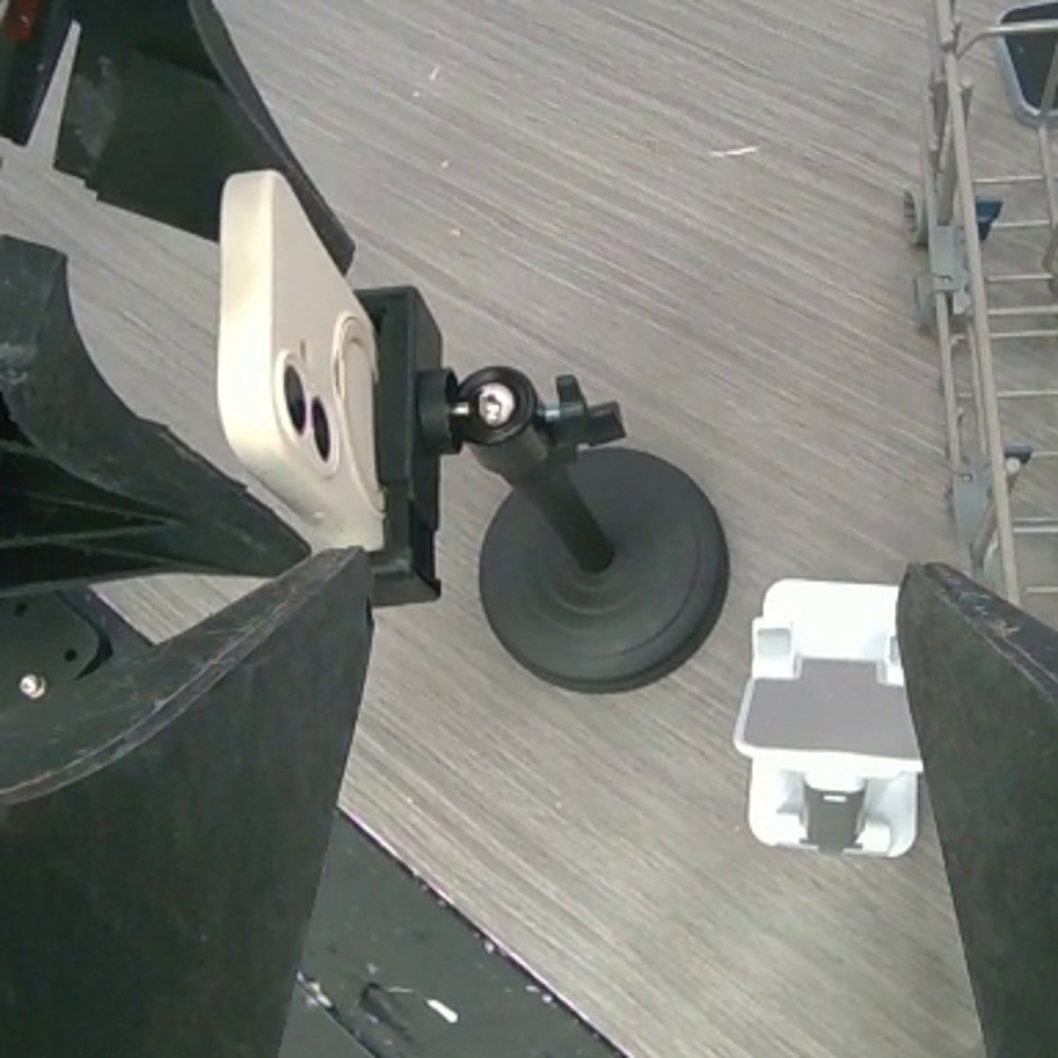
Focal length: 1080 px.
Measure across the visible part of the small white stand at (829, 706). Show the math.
Physical span ≈ 11.2 cm
Endpoints: (822, 848), (837, 581)
Apparent span = √((837 - 822)² + (848 - 581)²) = 267 px
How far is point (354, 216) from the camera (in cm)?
58.9
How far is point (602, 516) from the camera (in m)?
0.482
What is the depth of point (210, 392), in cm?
55.9
